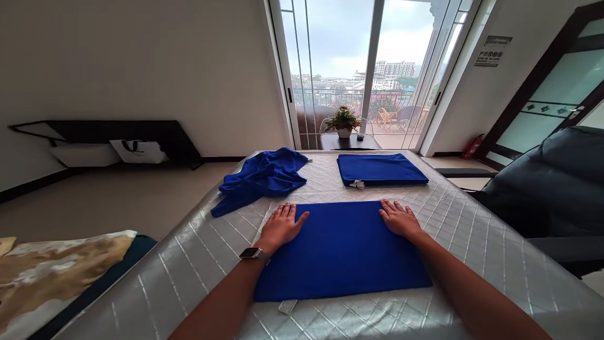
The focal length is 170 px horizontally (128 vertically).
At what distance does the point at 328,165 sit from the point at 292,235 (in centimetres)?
44.7

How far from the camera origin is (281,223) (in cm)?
46.1

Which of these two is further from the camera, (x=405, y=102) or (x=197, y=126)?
(x=405, y=102)

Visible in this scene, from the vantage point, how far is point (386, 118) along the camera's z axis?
3.199m

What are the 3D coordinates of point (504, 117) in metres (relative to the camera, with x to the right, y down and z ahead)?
(2.431, -0.858, 1.521)

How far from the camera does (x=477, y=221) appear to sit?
39.4cm

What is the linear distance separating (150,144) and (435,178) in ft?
9.011

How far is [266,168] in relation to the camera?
74.8 centimetres

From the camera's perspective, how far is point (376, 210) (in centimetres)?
48.1

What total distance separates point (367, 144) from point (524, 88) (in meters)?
2.046

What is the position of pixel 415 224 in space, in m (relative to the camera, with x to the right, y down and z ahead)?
(0.291, 0.189, 0.383)

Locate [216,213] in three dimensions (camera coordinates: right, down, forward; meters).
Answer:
(-0.238, 0.167, 0.562)

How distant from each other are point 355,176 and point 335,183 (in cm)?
8.7

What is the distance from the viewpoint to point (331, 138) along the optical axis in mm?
1214

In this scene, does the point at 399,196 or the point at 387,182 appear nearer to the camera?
the point at 399,196

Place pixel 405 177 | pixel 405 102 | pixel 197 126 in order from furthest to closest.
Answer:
1. pixel 405 102
2. pixel 197 126
3. pixel 405 177

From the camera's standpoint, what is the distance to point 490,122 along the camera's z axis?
1.625 metres

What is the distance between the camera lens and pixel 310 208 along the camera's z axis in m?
0.526

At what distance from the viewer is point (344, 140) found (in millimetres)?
1208

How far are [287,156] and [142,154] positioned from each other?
7.223 feet

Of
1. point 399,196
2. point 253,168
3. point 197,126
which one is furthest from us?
point 197,126

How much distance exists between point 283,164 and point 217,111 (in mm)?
1453
